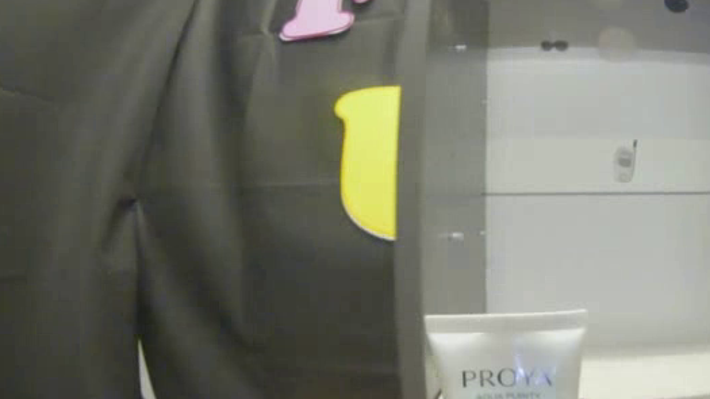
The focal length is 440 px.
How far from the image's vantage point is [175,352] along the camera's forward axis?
81.1cm

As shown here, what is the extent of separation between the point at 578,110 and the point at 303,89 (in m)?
0.490

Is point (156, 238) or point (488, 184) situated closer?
point (488, 184)

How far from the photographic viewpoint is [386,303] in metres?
0.670

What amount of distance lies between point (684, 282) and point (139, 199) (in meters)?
0.948

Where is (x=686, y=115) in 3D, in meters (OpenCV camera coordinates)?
(0.327, -0.102, 0.336)

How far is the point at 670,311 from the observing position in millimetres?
326

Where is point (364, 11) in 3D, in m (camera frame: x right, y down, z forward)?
(-0.007, -0.374, 0.711)

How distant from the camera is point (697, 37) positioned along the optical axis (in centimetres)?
33.5

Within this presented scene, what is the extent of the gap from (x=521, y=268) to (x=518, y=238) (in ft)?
0.111

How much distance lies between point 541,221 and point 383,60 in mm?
447

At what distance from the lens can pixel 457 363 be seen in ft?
0.370

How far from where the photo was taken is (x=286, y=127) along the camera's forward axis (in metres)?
0.749

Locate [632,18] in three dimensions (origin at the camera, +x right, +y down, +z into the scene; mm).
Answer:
(289, -238, 370)

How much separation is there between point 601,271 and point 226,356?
699 mm

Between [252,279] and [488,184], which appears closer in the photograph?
[488,184]

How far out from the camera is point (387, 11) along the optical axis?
70.1 centimetres

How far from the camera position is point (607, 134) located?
36.9 centimetres

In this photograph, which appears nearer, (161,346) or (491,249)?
(491,249)

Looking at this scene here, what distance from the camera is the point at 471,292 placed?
330 mm

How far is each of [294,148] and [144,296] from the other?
19.28 inches
